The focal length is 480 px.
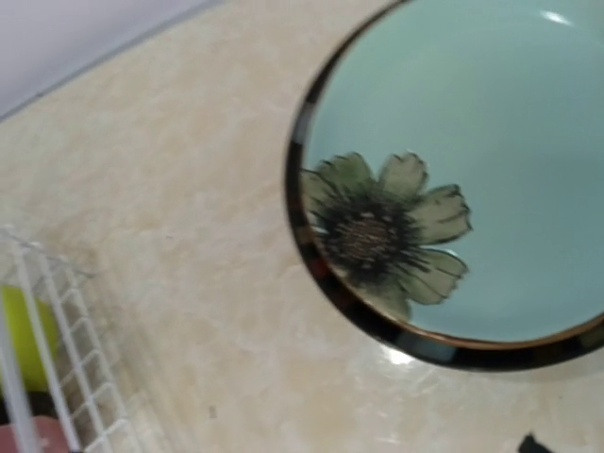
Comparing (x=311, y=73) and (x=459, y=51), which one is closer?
(x=459, y=51)

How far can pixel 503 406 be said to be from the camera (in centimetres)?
21.9

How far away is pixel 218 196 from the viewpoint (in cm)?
35.2

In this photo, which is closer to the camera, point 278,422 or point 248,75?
point 278,422

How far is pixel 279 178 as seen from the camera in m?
0.329

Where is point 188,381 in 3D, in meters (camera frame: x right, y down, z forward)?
(-0.074, 0.105, 0.315)

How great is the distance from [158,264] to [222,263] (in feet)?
0.208

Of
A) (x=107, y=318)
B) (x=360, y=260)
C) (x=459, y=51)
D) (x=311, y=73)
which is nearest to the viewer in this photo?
(x=360, y=260)

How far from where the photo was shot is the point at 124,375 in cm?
34.6

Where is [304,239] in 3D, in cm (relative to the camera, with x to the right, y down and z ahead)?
(0.4, 0.6, 25.4)

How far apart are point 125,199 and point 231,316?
0.538ft

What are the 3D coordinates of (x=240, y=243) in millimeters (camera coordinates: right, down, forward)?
(-39, 11, 329)

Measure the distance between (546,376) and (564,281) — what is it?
55 millimetres

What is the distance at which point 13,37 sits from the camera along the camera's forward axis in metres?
0.503

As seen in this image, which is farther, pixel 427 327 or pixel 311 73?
pixel 311 73

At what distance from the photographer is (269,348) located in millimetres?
293

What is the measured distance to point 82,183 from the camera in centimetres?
44.9

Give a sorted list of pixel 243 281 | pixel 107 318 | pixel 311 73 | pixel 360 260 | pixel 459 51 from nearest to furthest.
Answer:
pixel 360 260 → pixel 459 51 → pixel 243 281 → pixel 311 73 → pixel 107 318

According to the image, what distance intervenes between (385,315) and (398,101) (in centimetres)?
12.5

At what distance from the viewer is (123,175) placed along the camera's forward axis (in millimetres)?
418

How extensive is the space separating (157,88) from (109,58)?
11.9 centimetres

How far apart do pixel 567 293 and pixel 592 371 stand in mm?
52

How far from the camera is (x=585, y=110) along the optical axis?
0.216 m
